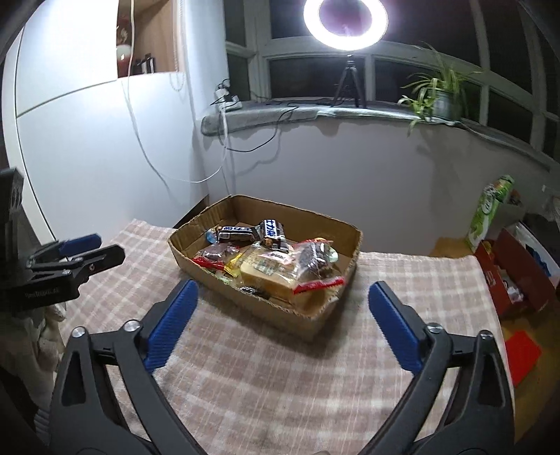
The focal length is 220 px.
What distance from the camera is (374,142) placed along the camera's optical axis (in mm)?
602

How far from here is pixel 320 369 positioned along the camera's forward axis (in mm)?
194

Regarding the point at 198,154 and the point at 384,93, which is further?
the point at 384,93

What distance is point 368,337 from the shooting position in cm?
21.9

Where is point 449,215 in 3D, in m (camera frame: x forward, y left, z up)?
(0.638, -0.638, 0.022)

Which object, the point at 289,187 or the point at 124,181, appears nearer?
the point at 124,181

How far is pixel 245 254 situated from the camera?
0.996 feet

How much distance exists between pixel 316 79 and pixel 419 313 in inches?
55.42

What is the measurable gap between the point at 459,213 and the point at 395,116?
450mm

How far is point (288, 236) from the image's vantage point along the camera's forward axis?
384 millimetres

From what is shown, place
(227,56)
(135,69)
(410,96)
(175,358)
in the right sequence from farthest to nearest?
1. (410,96)
2. (227,56)
3. (135,69)
4. (175,358)

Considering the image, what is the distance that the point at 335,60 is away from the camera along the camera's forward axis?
106.2 centimetres

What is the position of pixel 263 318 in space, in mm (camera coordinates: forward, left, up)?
(244, 22, -119)

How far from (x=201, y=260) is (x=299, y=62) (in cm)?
139.1

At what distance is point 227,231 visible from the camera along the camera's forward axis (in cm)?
35.4

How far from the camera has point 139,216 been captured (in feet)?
1.769

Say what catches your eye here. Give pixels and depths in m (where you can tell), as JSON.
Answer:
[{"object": "shallow cardboard box", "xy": [265, 311], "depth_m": 0.223}, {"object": "green carton", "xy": [490, 209]}, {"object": "yellow cake pack", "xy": [269, 275], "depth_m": 0.272}]

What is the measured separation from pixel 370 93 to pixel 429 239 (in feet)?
3.165
